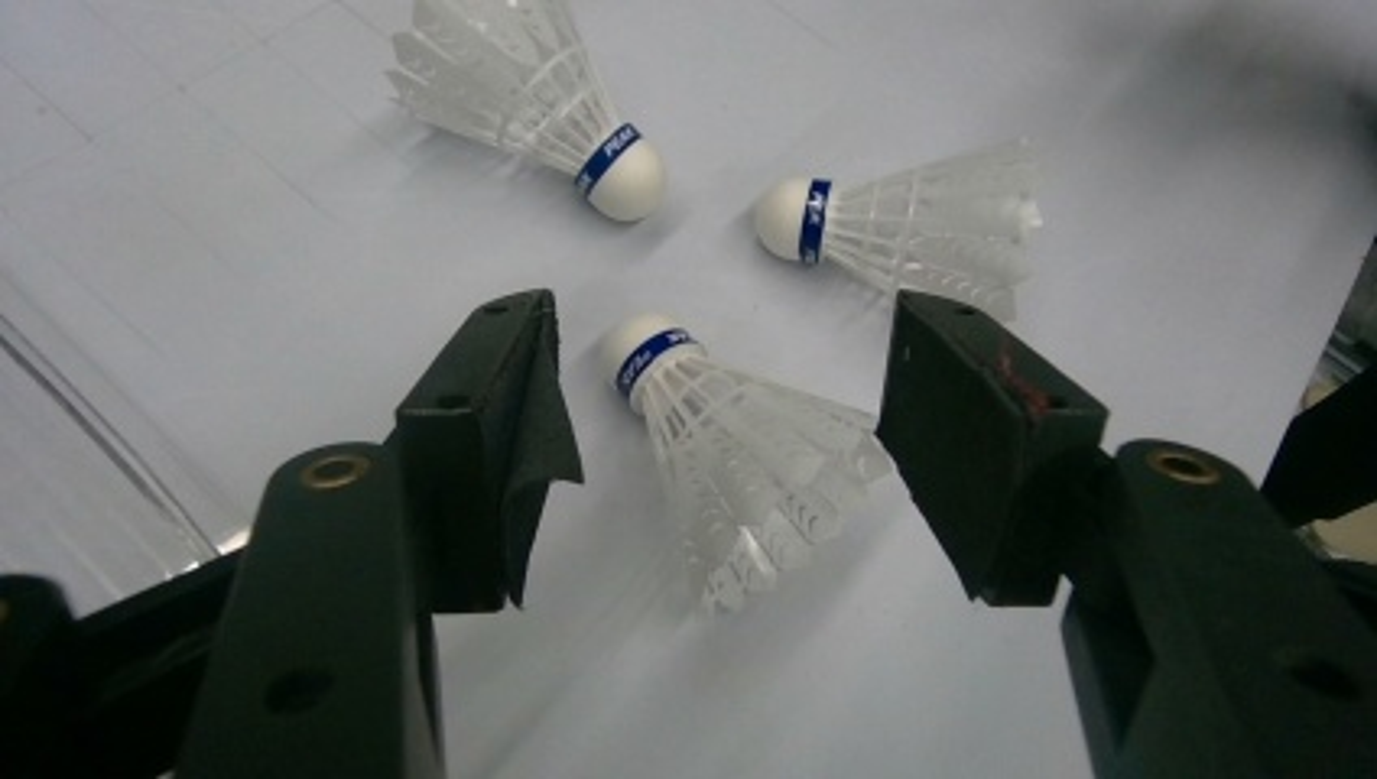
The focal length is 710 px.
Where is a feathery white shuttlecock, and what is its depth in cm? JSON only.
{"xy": [771, 456], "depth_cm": 14.8}
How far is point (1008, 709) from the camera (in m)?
0.186
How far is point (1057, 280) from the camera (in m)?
0.245
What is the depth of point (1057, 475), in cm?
8.0
